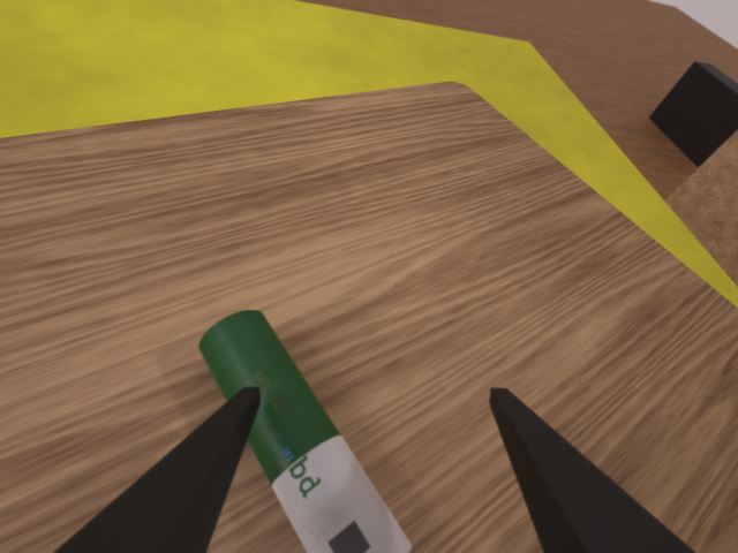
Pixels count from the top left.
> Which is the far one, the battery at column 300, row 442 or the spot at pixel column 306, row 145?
The spot at pixel column 306, row 145.
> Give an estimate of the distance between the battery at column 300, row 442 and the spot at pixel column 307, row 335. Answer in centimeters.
4.0 centimeters.
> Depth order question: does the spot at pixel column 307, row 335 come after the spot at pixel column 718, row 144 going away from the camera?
No.
